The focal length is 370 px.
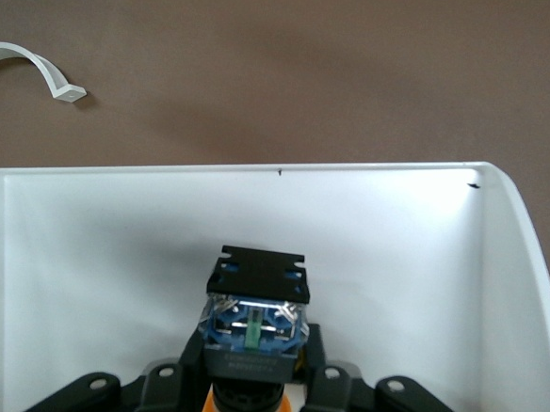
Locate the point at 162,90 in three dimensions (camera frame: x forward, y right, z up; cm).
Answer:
(41.2, -12.6, 12.9)

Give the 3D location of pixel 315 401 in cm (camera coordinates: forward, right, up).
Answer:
(10.1, 1.1, -5.5)

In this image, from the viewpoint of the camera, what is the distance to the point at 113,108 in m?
0.421

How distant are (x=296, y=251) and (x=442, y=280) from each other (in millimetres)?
75

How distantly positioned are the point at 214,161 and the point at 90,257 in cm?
21.0

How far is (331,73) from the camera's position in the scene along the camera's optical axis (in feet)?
1.260

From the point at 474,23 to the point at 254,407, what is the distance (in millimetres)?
407

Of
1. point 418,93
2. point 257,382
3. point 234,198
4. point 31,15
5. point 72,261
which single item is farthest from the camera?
point 31,15

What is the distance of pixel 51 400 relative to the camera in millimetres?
103

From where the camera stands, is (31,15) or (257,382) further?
(31,15)

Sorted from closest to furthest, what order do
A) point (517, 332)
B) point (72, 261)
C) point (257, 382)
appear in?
point (257, 382), point (517, 332), point (72, 261)

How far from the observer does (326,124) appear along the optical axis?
0.385 meters

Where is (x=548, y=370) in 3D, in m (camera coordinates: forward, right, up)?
(0.130, 0.102, -0.061)

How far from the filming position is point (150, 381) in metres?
0.113

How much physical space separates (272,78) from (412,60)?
0.146 m

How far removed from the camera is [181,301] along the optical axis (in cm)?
20.5

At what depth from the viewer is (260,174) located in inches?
7.49

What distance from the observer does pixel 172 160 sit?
0.411 meters

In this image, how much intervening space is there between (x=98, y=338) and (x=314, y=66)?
319 millimetres

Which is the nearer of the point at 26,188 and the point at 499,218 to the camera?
the point at 499,218

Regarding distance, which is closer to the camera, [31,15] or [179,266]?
[179,266]

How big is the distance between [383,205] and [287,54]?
10.59 inches

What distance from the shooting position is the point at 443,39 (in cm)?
36.7
